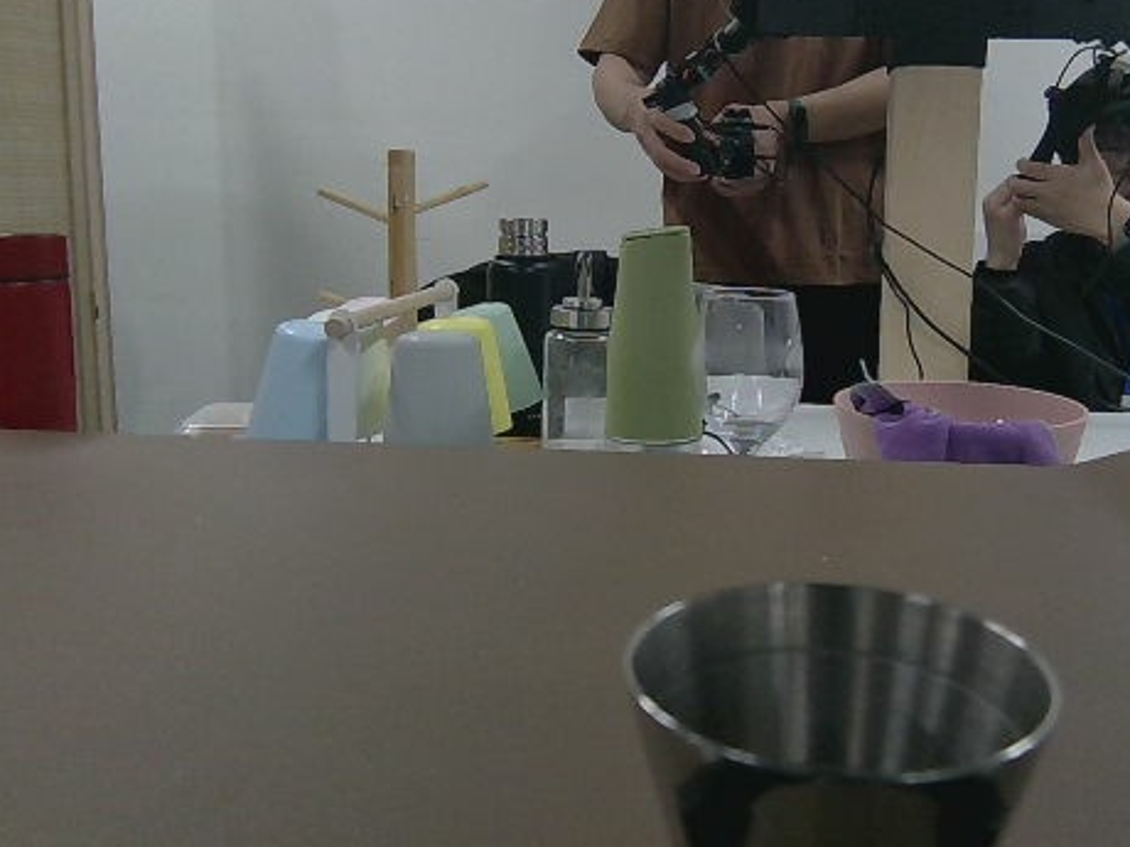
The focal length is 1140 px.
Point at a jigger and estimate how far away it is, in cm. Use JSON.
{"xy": [841, 735], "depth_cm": 14.0}
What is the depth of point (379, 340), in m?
0.832
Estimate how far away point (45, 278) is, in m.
0.738
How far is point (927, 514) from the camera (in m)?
0.583
